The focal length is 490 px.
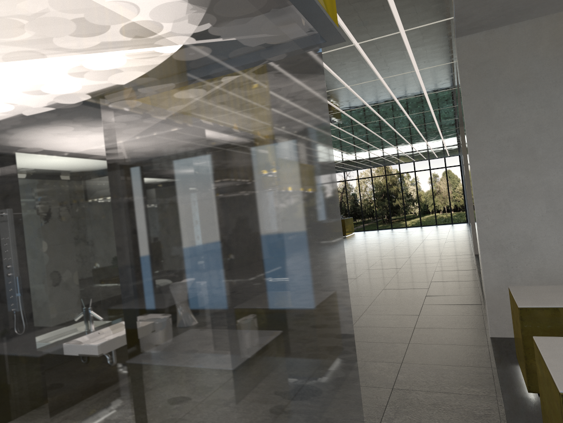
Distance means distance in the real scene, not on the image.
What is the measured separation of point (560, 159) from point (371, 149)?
23231mm

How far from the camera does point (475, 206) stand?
980 cm

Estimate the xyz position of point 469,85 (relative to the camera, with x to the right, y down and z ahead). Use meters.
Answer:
(3.23, -2.23, 9.77)

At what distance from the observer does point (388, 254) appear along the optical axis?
25.8m

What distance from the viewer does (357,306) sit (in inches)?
525

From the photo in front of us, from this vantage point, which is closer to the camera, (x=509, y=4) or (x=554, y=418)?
(x=554, y=418)

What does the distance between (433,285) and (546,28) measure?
26.8 ft

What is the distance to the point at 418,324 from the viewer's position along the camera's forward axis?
1099 cm

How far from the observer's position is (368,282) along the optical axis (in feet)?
56.8

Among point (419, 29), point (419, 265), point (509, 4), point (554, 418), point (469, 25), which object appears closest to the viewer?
point (554, 418)

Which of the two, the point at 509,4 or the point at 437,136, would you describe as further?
the point at 437,136

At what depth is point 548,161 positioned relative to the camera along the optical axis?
9466mm

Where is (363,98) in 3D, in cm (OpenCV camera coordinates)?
(250, -355, 1661)

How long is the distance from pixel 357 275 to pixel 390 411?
501 inches

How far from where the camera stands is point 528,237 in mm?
9580

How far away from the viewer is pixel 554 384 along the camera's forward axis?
13.8 feet

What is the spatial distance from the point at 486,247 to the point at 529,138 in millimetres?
1961

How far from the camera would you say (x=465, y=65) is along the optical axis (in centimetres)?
978

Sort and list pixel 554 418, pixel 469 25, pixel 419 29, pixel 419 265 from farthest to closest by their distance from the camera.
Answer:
1. pixel 419 265
2. pixel 419 29
3. pixel 469 25
4. pixel 554 418

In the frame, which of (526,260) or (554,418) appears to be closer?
(554,418)

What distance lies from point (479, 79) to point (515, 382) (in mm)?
5146

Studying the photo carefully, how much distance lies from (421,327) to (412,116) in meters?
12.7

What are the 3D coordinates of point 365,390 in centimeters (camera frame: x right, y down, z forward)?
(112, 250, 726)
